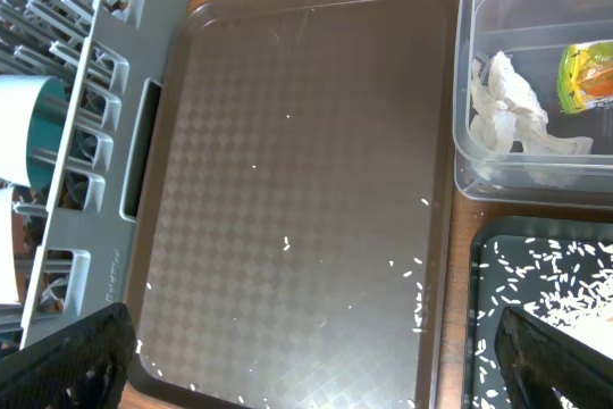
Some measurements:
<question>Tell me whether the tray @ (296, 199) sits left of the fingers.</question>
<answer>Yes</answer>
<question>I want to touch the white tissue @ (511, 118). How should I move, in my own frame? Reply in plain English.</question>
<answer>Approximately 5.6 inches right, 0.7 inches up and 7.6 inches forward.</answer>
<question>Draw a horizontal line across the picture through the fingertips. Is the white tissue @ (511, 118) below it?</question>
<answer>No.</answer>
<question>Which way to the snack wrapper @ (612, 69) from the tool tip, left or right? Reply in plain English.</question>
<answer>Looks like right.</answer>
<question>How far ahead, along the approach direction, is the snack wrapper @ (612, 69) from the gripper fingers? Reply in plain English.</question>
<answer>Looks like 7.7 inches.</answer>
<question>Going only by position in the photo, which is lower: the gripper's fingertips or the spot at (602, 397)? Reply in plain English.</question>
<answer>The spot at (602, 397) is lower in the photo.</answer>
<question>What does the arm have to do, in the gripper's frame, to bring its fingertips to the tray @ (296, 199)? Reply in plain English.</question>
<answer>In the end effector's own frame, reaching the tray @ (296, 199) takes a move of 0.5 inches left, 2.6 inches down and 9.2 inches forward.</answer>
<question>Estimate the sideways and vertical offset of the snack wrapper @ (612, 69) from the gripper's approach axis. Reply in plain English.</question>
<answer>The sideways and vertical offset from the gripper's axis to the snack wrapper @ (612, 69) is 8.1 inches right and 2.0 inches up.</answer>
